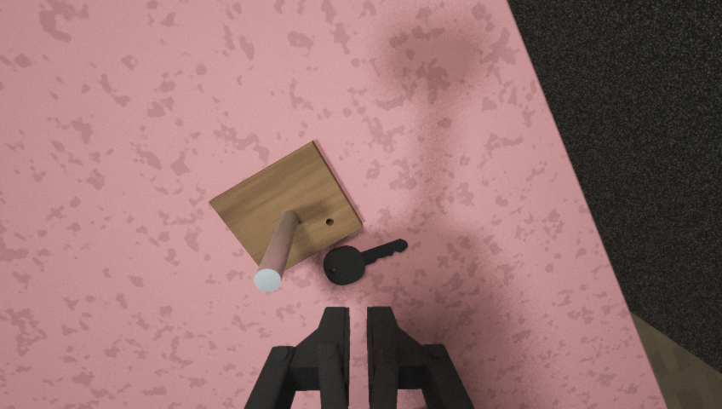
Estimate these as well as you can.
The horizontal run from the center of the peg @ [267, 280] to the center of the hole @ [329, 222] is 2.1 centimeters.
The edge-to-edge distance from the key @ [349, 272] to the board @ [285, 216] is 0.6 centimeters.
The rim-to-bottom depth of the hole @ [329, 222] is 0.7 centimeters.
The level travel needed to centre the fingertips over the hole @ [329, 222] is 2.2 centimeters.
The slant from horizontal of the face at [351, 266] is 0°.
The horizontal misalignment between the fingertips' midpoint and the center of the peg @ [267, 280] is 3.9 centimeters.
